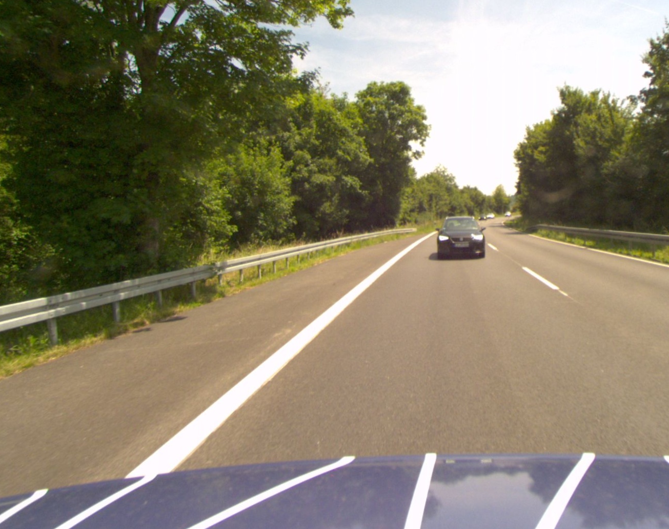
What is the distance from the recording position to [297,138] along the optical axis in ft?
116

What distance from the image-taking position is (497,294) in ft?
31.3

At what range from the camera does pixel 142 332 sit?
8.98 metres

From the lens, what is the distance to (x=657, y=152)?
66.3 feet

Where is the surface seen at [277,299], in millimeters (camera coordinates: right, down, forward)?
(-1137, 762, 11156)

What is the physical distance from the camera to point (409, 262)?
16598 millimetres

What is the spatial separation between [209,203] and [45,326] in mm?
17525

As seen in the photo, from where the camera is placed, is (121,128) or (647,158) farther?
(647,158)

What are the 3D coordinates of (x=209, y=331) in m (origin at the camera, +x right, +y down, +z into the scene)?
(-1.93, 1.06, 8.44)

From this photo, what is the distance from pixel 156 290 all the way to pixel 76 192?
2.70m

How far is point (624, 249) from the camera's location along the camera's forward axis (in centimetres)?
1896

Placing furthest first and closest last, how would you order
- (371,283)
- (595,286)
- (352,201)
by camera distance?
1. (352,201)
2. (371,283)
3. (595,286)

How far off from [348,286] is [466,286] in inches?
115

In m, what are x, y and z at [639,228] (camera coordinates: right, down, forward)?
(15.77, -1.78, 21.39)

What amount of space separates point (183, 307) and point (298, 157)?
2454cm

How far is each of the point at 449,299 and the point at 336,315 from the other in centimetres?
244

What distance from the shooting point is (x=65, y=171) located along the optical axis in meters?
11.4

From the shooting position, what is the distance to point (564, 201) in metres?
44.3

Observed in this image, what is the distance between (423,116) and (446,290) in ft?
113

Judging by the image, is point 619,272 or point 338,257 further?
point 338,257

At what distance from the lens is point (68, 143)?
37.1ft

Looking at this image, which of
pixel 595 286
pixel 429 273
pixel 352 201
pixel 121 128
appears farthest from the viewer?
pixel 352 201
